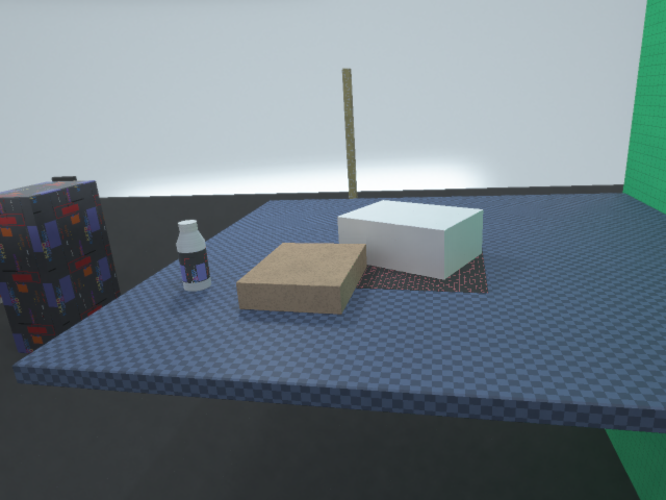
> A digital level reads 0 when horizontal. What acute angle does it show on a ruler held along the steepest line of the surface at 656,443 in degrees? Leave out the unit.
90
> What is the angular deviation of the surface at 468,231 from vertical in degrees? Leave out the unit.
0
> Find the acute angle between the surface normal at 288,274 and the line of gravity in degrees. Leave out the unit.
0
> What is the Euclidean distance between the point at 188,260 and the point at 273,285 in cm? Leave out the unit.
18.5
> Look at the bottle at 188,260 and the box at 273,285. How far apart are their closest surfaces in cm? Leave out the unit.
9.6
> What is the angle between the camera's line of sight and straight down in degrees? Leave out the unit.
72
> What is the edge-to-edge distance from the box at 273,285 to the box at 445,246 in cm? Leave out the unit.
0.9
